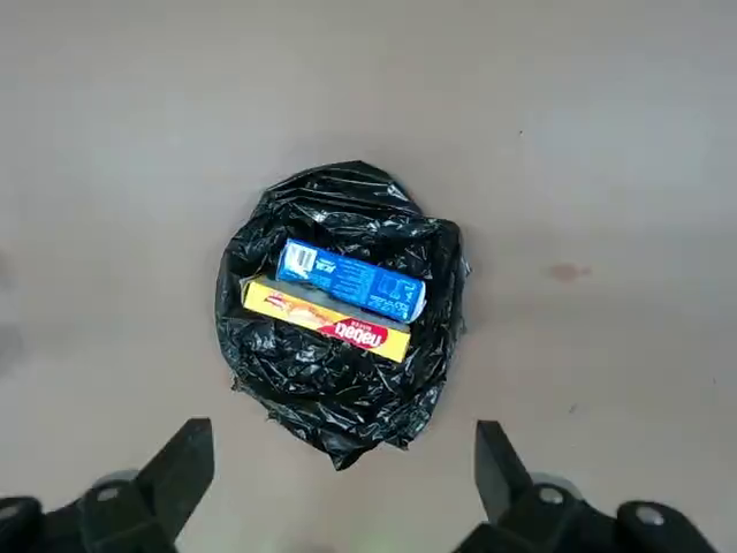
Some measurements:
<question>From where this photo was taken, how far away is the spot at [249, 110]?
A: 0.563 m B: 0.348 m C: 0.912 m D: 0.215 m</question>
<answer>A</answer>
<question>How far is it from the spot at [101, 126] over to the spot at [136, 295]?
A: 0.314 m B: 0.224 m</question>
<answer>B</answer>
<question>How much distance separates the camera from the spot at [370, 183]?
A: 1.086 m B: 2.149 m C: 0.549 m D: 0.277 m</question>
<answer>C</answer>
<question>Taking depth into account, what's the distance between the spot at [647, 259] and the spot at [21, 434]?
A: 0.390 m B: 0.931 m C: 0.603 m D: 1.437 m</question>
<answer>B</answer>
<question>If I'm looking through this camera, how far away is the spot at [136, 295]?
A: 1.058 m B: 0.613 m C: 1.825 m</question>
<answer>B</answer>
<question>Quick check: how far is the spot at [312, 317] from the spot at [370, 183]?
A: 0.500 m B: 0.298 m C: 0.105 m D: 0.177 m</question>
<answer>D</answer>
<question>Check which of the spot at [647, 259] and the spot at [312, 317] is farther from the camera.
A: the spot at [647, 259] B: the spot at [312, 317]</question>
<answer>A</answer>
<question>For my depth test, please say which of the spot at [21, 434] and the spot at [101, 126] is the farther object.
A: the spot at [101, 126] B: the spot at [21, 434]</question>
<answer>B</answer>
